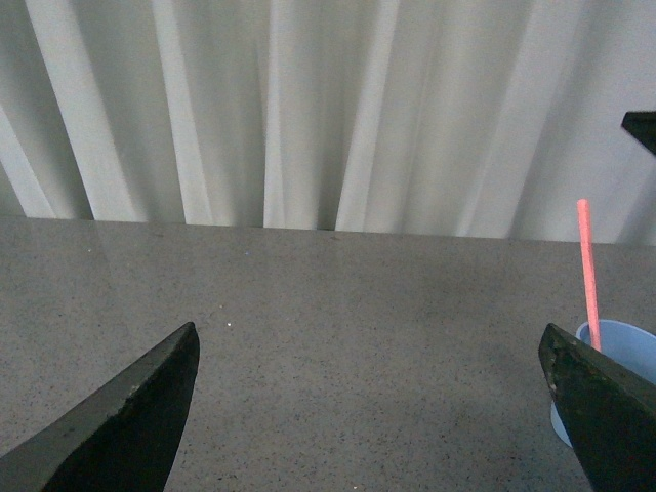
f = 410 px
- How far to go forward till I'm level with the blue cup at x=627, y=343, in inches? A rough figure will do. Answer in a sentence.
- The forward offset of the blue cup at x=627, y=343 from the gripper's fingertips along the approach axis is 7 in.
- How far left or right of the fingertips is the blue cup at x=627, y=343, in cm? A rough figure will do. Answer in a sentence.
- For the fingers to line up with the blue cup at x=627, y=343, the hand should shift 25 cm to the right.
